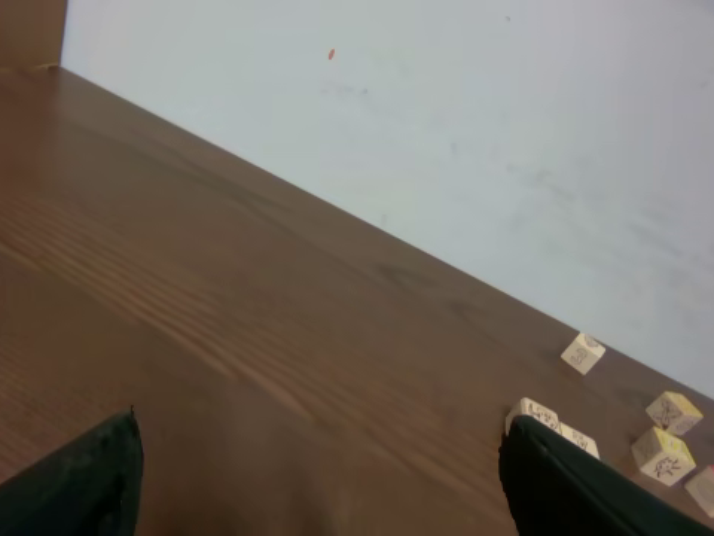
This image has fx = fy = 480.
**Is the small cream wooden alphabet cube located at (662,453) left or right of the robot hand?
a) right
b) left**
a

**how much up/down does the arm need to go, in the tool frame, to face the small cream wooden alphabet cube located at (662,453) straight on
a) 24.5 centimeters down
b) 24.5 centimeters up**
a

**What's the approach-axis offset to the small cream wooden alphabet cube located at (662,453) from the fingertips?
a) 9.8 centimeters
b) 22.4 centimeters
c) 33.8 centimeters
d) 14.9 centimeters**
b

